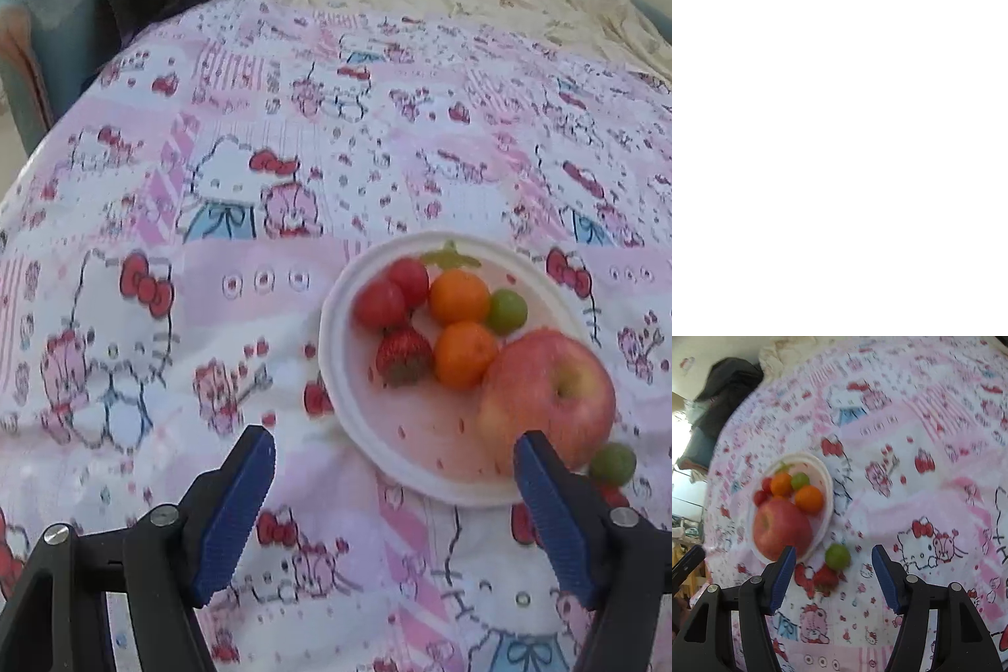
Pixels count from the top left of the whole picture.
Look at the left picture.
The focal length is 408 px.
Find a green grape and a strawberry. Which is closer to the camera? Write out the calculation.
Green grape: at (505, 309), depth ~ 28.1 cm
Strawberry: at (404, 355), depth ~ 23.9 cm
Comparison: 23.9 < 28.1
Closer: strawberry
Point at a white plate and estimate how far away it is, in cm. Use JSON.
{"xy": [345, 394], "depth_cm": 22.8}
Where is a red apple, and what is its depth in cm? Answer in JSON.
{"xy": [548, 398], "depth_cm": 19.0}
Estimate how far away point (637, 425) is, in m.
0.26
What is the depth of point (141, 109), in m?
0.28
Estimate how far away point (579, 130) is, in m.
0.46
